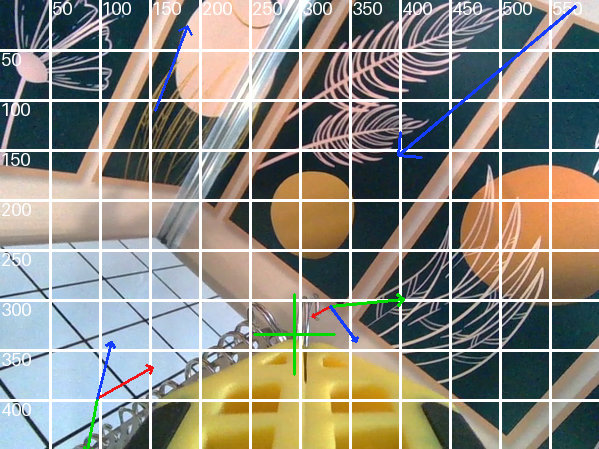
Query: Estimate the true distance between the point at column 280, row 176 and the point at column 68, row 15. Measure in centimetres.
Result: 43.4 cm
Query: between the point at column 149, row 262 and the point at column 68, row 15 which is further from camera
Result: the point at column 149, row 262
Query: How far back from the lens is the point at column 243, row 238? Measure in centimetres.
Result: 80.5 cm
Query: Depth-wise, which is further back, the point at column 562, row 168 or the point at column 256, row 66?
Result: the point at column 256, row 66
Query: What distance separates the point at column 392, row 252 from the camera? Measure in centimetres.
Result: 69.0 cm
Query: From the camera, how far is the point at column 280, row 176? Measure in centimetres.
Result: 77.1 cm
